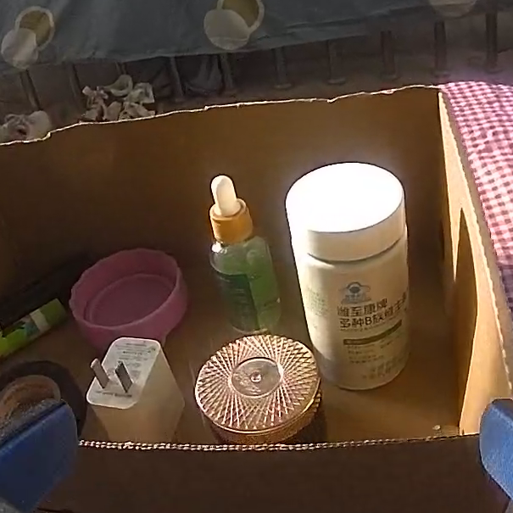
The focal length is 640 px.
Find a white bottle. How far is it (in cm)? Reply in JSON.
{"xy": [354, 278], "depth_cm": 26.1}
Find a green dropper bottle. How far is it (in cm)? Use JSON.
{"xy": [241, 261], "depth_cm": 32.2}
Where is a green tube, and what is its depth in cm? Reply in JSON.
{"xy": [23, 333], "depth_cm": 36.5}
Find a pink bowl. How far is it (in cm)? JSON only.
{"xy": [129, 299], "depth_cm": 37.7}
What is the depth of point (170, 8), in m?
1.46
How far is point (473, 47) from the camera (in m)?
1.57
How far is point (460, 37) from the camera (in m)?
1.55
